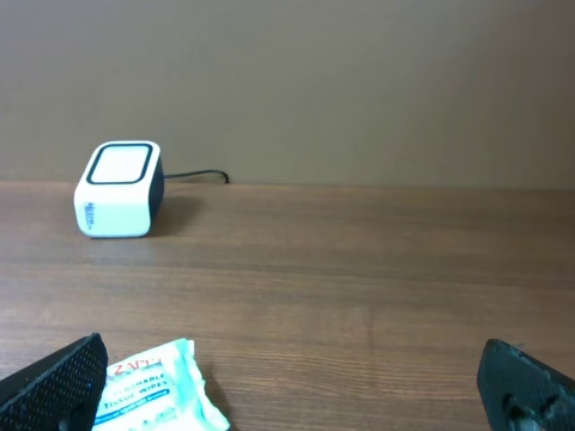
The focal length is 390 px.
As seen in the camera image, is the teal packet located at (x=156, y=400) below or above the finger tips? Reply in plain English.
The teal packet located at (x=156, y=400) appears below the finger tips in the camera image.
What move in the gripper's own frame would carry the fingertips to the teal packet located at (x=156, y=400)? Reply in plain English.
Move 87 mm to the left, 140 mm down and 102 mm forward.
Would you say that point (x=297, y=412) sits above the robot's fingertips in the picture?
No.
